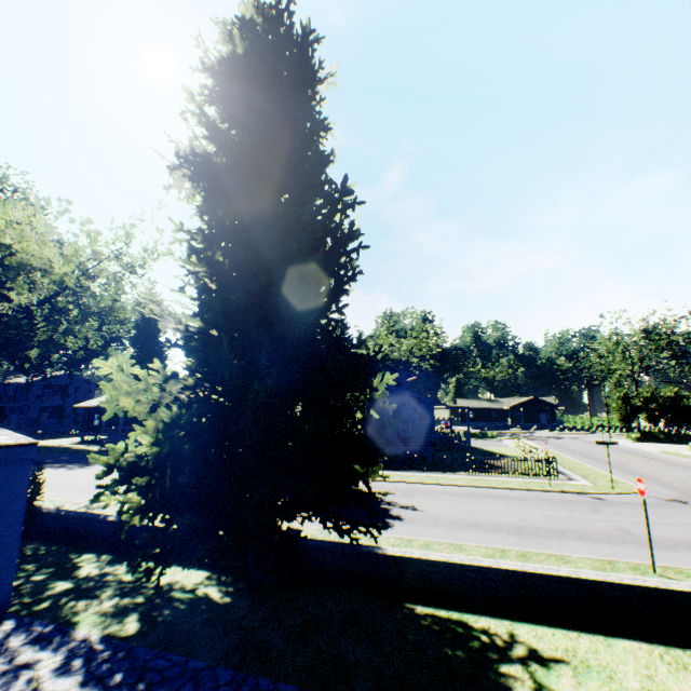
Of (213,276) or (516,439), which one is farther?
(516,439)

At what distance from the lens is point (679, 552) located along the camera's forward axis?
33.8 ft

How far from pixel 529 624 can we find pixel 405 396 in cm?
2313

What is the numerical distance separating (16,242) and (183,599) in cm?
1933

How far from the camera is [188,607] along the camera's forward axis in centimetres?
743

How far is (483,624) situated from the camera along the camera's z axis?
6.84m

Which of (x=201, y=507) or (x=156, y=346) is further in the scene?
(x=156, y=346)

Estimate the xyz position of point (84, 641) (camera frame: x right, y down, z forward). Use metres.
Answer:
(-4.77, 5.42, 6.32)

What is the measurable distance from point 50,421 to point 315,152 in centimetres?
6676

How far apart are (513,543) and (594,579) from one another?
418 cm

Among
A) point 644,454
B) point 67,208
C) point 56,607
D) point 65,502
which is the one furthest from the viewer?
point 67,208

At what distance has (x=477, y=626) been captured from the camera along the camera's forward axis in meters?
6.77

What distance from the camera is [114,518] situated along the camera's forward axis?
10.9 meters

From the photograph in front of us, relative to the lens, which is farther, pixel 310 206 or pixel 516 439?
pixel 516 439

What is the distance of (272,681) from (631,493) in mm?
19464

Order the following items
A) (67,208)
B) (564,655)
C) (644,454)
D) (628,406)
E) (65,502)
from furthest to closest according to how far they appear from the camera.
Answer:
(628,406), (67,208), (644,454), (65,502), (564,655)

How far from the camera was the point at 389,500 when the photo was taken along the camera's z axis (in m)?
16.0

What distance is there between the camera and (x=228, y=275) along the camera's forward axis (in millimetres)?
7020

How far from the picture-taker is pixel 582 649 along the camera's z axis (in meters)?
6.14

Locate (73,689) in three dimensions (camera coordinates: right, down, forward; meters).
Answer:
(-4.13, 5.23, 5.25)

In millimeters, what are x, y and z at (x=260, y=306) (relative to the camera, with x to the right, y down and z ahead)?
(-1916, -891, 7809)

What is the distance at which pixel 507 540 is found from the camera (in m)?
11.2

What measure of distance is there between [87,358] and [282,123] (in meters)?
51.0
